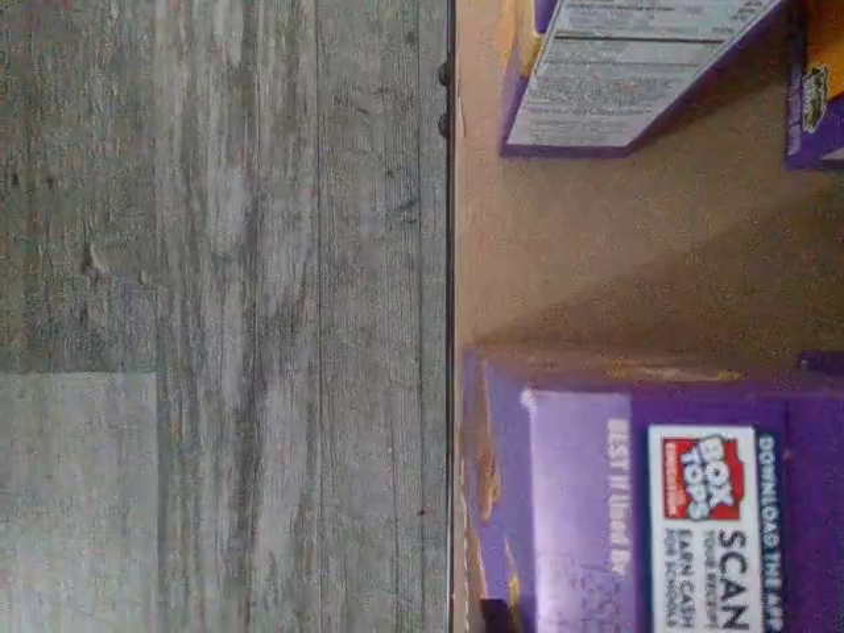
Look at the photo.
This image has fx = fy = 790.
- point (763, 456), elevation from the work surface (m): 0.20
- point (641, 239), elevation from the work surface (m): 0.00
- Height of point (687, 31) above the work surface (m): 0.13
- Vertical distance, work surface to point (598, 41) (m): 0.13
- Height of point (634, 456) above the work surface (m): 0.20
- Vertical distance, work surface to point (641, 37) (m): 0.13
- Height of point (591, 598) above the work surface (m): 0.20
